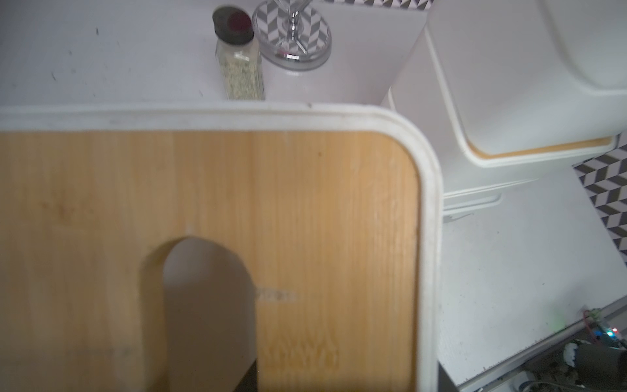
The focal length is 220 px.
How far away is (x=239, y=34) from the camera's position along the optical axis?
0.841 feet

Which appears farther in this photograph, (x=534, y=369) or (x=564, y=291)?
(x=564, y=291)

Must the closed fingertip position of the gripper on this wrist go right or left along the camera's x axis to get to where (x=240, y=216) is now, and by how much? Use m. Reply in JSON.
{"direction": "left", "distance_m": 0.022}

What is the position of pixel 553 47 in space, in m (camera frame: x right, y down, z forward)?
(0.105, -0.070, 0.102)

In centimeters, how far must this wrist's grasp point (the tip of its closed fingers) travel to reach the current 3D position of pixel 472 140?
15.0

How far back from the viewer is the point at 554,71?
0.341 ft

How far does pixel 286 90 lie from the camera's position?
1.272 ft

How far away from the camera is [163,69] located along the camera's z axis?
1.176 feet

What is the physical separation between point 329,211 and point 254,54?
0.315m

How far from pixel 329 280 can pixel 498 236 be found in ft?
1.514

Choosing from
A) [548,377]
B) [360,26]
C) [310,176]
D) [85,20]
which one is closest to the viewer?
[310,176]

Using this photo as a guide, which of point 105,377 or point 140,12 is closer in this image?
point 105,377

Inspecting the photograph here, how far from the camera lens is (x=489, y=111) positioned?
136 millimetres

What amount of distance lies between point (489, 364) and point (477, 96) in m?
0.366

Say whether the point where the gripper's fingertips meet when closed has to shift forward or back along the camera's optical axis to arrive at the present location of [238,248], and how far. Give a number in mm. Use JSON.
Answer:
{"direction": "back", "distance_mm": 41}

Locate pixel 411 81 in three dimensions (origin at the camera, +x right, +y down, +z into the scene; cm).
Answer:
(7.4, -10.4, 19.3)

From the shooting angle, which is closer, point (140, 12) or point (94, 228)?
point (94, 228)

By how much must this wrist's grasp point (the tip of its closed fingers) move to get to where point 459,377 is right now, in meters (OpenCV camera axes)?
(0.185, 0.175, 0.214)

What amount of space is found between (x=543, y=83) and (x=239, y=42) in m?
0.292

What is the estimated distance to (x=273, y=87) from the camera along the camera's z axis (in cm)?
38.4

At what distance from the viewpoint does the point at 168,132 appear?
0.175 feet

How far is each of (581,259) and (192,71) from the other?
2.565 ft

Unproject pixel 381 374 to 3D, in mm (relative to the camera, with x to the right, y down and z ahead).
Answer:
(13, 37, 52)

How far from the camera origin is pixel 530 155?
6.71 inches

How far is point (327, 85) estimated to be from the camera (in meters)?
0.413

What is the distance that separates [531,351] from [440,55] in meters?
0.433

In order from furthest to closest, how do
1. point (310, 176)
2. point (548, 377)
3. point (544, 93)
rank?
point (548, 377) → point (544, 93) → point (310, 176)
